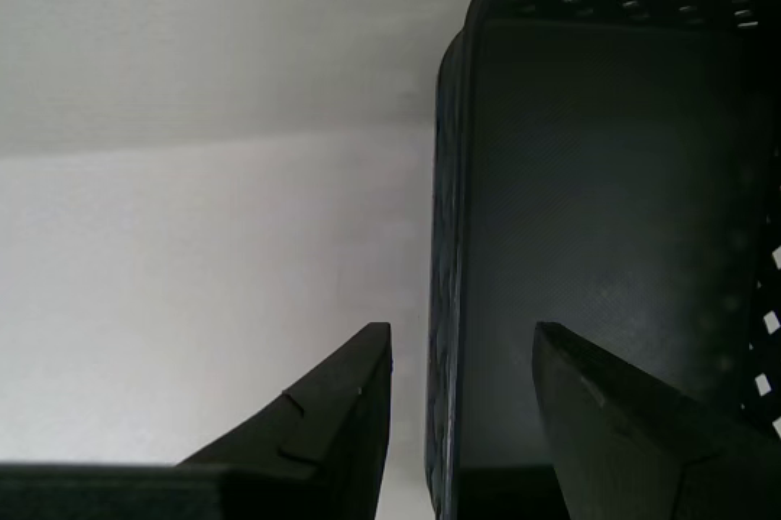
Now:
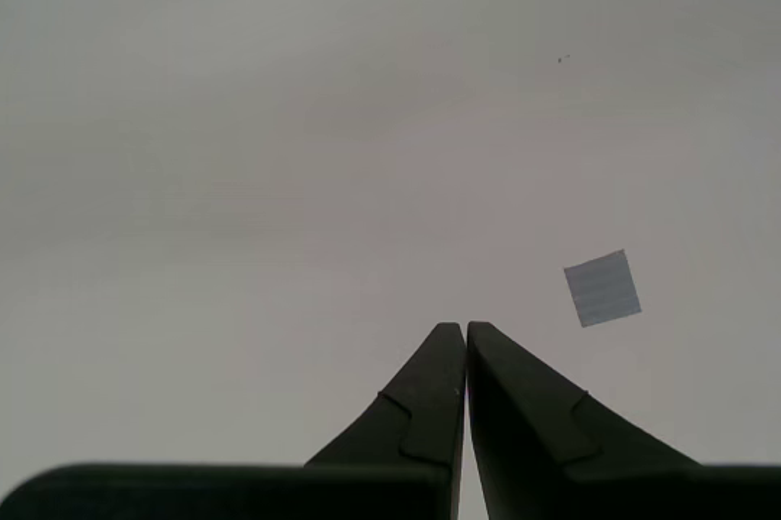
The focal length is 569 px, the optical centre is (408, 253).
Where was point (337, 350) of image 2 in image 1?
out of view
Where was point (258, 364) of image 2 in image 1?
out of view
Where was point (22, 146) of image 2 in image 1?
out of view
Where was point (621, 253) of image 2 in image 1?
out of view
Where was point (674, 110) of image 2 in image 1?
out of view
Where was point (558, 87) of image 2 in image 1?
out of view
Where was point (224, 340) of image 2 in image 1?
out of view
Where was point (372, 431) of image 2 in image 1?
on the gripper
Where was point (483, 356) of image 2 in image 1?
on the gripper
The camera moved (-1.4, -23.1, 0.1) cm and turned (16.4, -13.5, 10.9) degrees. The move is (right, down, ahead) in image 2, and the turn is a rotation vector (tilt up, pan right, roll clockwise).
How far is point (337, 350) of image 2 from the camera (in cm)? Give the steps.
Same point in image 1: out of view, so can't triangulate
Estimated depth ≈ 22.2 cm
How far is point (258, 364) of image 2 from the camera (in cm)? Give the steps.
Same point in image 1: out of view, so can't triangulate
Estimated depth ≈ 22.4 cm
